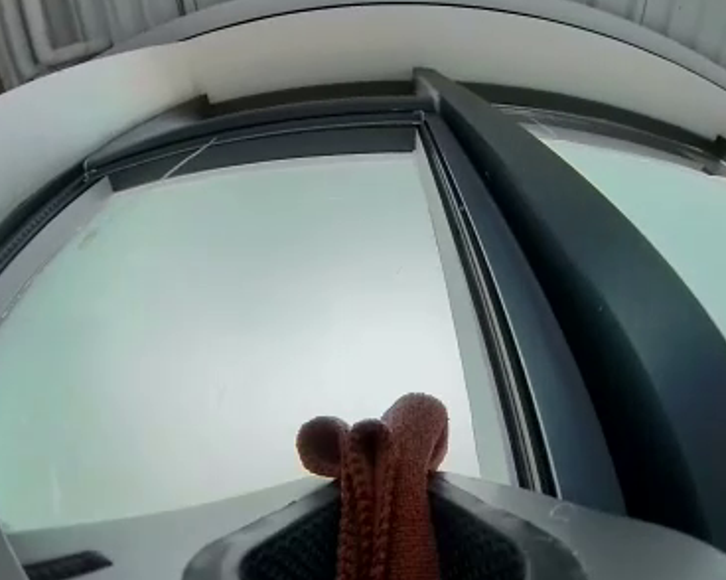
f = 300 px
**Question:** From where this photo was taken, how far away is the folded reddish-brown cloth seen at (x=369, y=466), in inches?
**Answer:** 3.2

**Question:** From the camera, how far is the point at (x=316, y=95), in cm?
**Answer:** 112.1

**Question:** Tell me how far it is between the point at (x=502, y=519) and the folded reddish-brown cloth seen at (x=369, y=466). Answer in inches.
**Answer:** 1.6

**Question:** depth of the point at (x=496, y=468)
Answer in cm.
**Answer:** 14.4

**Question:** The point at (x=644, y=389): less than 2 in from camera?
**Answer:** no

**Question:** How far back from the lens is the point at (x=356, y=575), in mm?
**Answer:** 64

